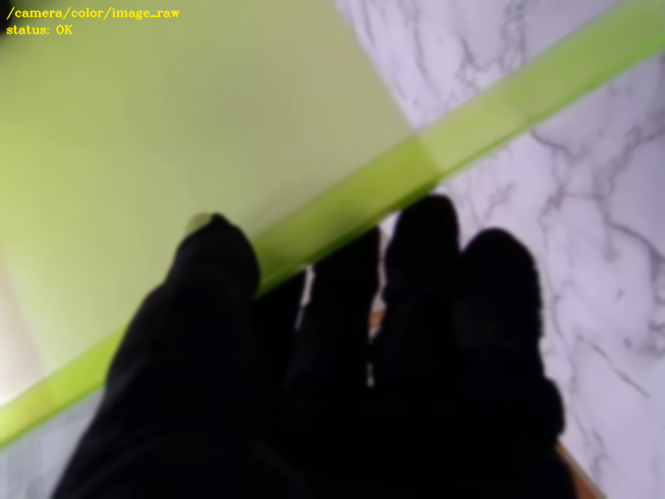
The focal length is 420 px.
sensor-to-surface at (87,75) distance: 16 centimetres
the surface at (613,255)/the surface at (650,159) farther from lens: The surface at (613,255)
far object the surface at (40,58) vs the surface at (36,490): The surface at (36,490)
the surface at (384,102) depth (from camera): 14 centimetres
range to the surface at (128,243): 15 centimetres
